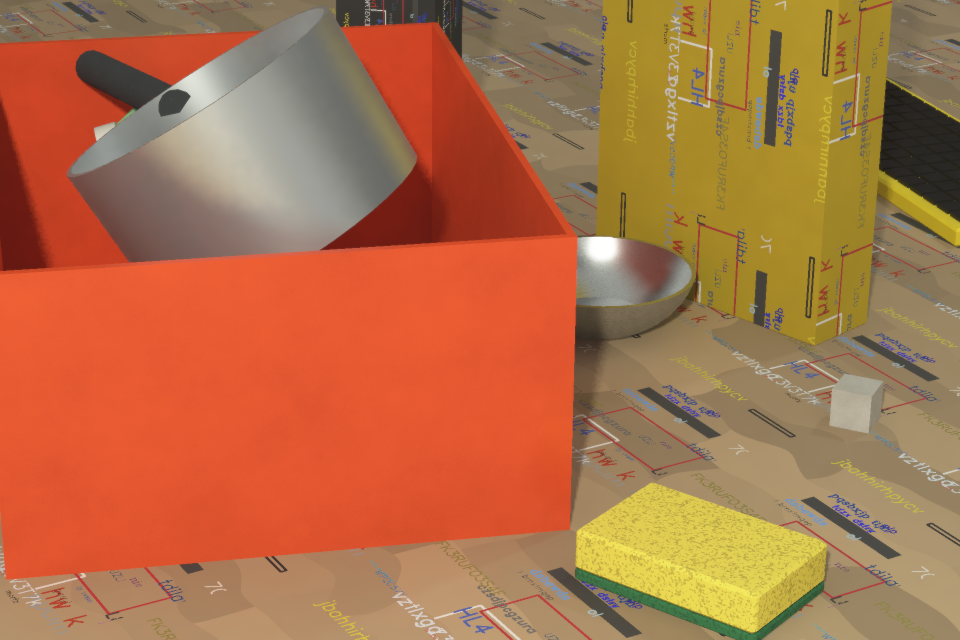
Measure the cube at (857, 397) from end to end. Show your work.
Actual size ≈ 3.2 cm
Opposite edges: (851, 429), (861, 377)
Apparent size = sqrt((861 - 851)^2 + (429 - 377)^2) = 53 px
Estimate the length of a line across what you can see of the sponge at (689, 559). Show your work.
Actual size ≈ 12.1 cm
Opposite edges: (586, 524), (810, 600)
Apparent size = sqrt((810 - 586)^2 + (600 - 524)^2) = 237 px
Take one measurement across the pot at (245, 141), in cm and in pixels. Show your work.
Actual size ≈ 17.7 cm
Opposite edges: (68, 176), (391, 113)
Apparent size = sqrt((391 - 68)^2 + (176 - 113)^2) = 329 px
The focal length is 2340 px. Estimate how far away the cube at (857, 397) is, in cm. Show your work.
Depth = focal length * actual size / apparent size = 2340 * 3.2 / 53 = 141.3 cm
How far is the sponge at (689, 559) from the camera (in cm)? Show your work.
Depth = focal length * actual size / apparent size = 2340 * 12.1 / 237 = 119.5 cm
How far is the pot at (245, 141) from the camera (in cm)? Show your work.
Depth = focal length * actual size / apparent size = 2340 * 17.7 / 329 = 125.9 cm
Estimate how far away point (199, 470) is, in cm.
121.0
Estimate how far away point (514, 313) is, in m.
1.211
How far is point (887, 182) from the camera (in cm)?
173.9
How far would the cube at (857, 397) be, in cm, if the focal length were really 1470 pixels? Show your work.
Depth = focal length * actual size / apparent size = 1470 * 3.2 / 53 = 88.8 cm
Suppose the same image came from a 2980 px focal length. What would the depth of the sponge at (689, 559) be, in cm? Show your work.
Depth = focal length * actual size / apparent size = 2980 * 12.1 / 237 = 152.1 cm
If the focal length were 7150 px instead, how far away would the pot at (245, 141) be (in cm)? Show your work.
Depth = focal length * actual size / apparent size = 7150 * 17.7 / 329 = 384.7 cm
